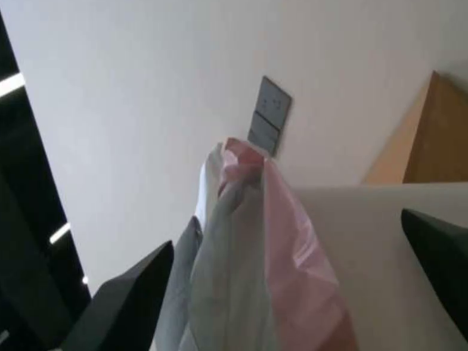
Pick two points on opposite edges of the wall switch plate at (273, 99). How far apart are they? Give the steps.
True span ≈ 8.9 cm
Edges: (261, 116), (282, 90)
Span in pixels = √((282 - 261)² + (116 - 90)²) = 33 px
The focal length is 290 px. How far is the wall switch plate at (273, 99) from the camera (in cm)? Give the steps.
Depth = focal length · true span / span in pixels = 290 · 8.9 / 33 = 78.2 cm
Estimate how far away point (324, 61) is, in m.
0.651
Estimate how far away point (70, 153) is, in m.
1.629
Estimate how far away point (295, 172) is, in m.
0.845
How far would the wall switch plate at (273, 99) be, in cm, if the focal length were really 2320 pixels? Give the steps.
Depth = focal length · true span / span in pixels = 2320 · 8.9 / 33 = 625.7 cm
